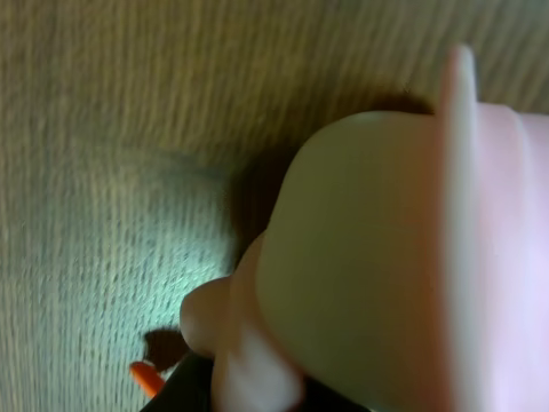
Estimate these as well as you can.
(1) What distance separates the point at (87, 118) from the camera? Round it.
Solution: 0.09 m
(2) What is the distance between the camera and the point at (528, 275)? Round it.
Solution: 0.06 m
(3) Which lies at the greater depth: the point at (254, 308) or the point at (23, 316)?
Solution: the point at (23, 316)
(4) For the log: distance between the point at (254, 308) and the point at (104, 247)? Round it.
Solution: 0.05 m
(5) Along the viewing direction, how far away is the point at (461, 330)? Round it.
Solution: 0.06 m
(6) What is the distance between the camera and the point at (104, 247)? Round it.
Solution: 0.10 m
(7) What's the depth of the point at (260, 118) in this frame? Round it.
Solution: 0.08 m
